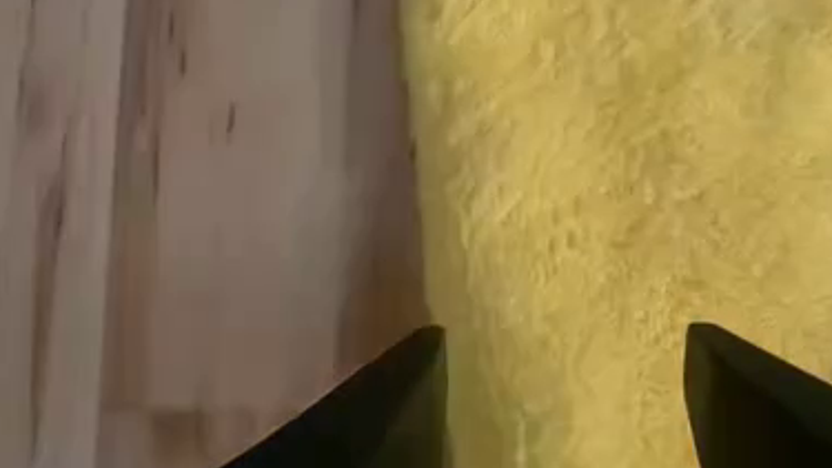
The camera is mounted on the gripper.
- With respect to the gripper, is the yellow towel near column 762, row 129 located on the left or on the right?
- right
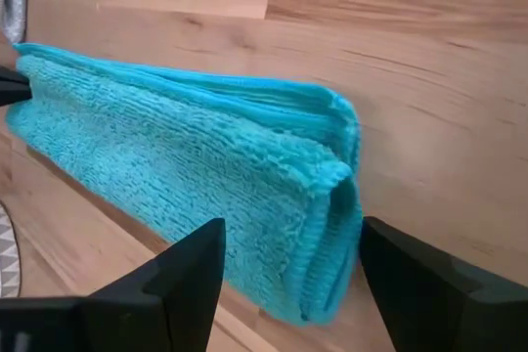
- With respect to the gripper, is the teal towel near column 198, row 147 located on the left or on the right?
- left
